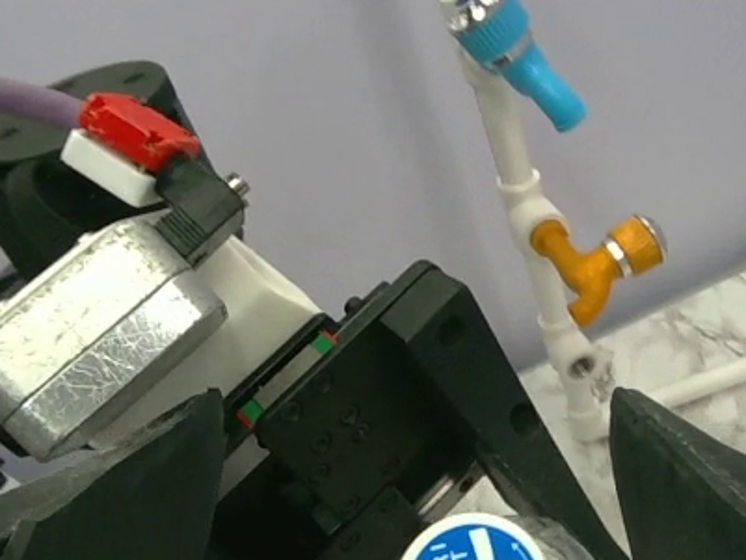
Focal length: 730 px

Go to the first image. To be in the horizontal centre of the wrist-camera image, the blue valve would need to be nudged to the left.
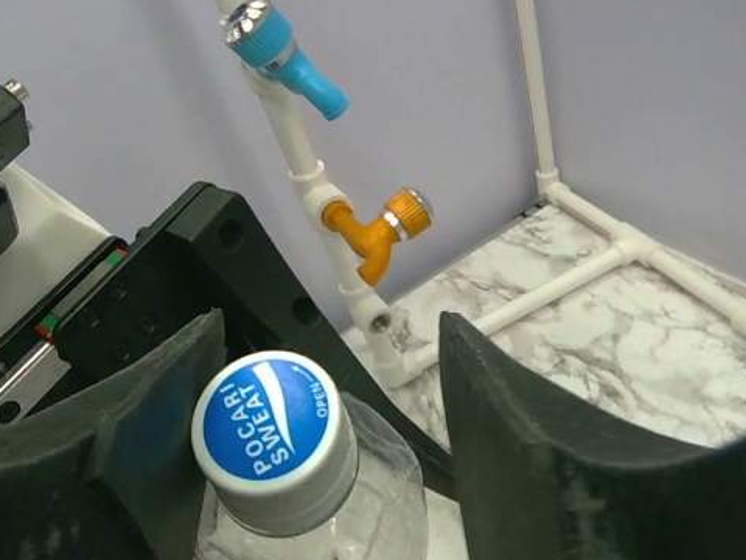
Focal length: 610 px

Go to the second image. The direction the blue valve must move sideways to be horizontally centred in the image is right.
